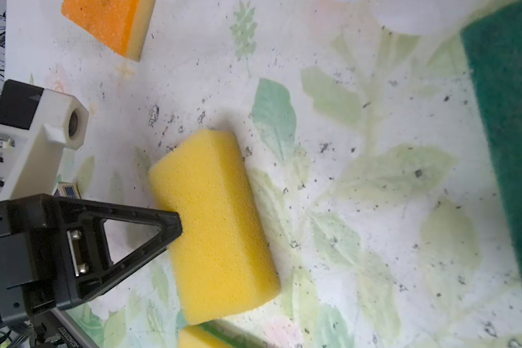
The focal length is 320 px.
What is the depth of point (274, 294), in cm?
20.3
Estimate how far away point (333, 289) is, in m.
0.188
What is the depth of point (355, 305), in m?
0.181
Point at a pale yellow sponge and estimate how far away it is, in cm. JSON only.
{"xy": [227, 281], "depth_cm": 20.1}
